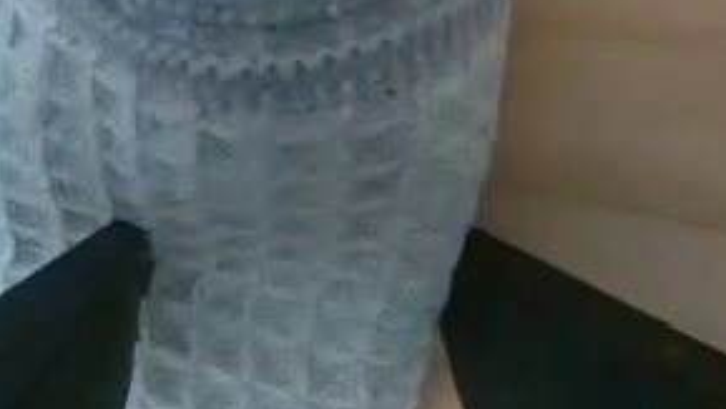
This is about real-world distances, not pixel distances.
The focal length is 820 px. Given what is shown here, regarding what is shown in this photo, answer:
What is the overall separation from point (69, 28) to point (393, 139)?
4.3cm

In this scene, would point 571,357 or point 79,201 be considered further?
point 79,201

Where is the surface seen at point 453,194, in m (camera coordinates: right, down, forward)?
(0.010, -0.001, 0.098)

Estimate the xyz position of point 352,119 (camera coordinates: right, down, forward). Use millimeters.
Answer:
(-1, -9, 89)

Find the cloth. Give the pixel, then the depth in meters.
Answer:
(184, 89), 0.090 meters

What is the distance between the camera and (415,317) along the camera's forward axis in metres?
0.107

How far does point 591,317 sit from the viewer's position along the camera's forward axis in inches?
3.31

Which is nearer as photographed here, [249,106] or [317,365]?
[249,106]

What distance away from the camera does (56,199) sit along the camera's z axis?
10.9 cm

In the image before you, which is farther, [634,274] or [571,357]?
[634,274]

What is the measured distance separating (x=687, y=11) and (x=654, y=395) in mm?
42

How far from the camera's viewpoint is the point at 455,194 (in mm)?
98

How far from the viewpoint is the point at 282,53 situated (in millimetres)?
86

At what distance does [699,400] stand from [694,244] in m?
0.035

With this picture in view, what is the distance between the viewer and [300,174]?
9.2 cm

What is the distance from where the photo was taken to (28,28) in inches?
3.97

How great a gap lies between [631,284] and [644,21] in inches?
1.27

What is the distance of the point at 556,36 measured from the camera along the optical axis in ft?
0.321
